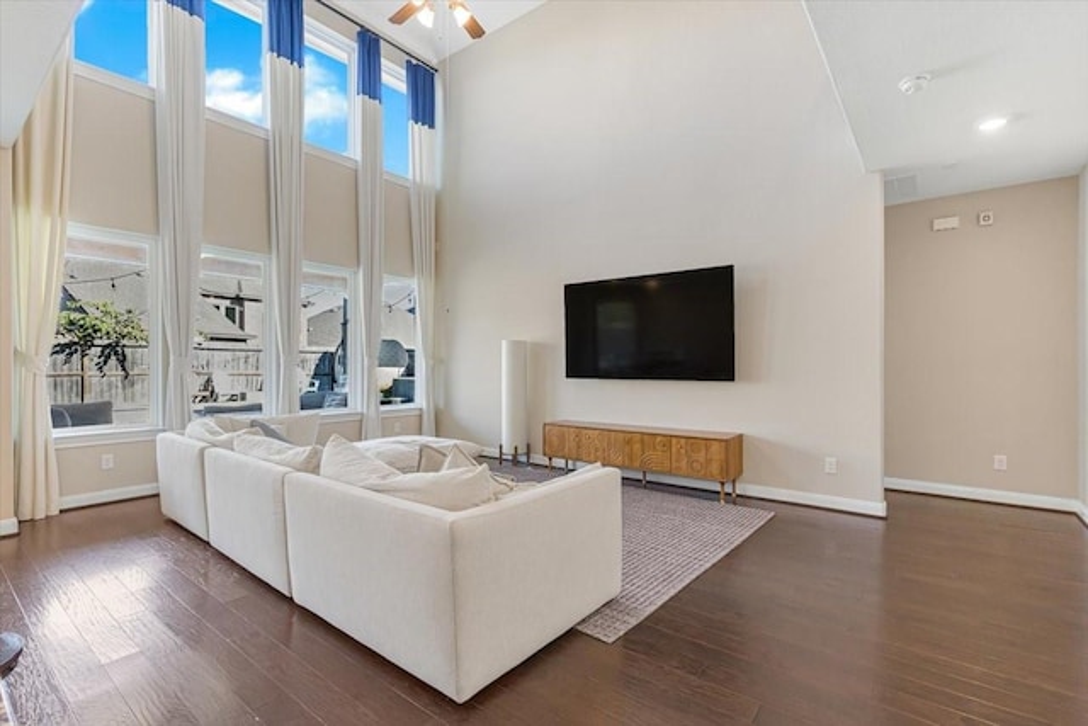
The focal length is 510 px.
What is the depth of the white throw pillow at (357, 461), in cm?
234.8
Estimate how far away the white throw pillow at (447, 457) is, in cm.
238.5
